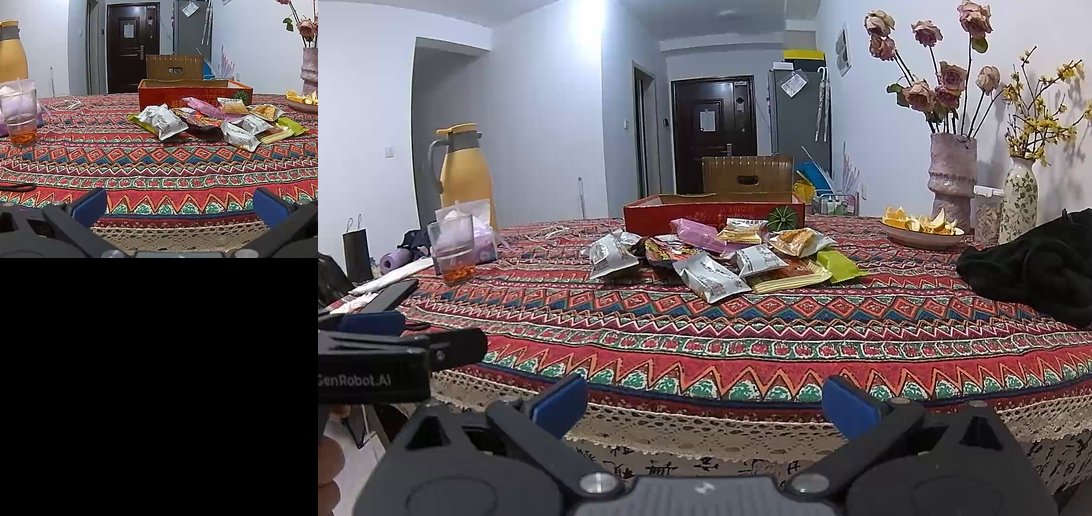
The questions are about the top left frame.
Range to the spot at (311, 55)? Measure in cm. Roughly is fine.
76 centimetres
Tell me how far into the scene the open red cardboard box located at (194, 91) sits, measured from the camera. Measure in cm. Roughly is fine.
62 centimetres
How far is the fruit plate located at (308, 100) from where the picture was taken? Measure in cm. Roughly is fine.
63 centimetres
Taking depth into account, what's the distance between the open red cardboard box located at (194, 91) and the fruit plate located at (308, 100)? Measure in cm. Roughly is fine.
39 centimetres
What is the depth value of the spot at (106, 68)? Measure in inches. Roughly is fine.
195 inches
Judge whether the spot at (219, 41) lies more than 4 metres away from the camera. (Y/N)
N
